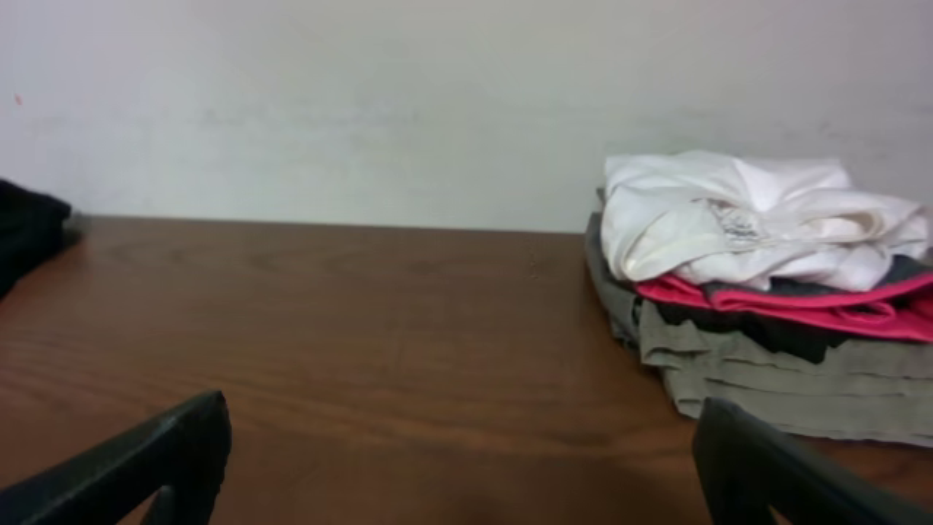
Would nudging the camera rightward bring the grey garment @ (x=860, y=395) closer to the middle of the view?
Yes.

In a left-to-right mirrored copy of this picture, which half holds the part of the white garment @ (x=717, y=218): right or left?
Left.

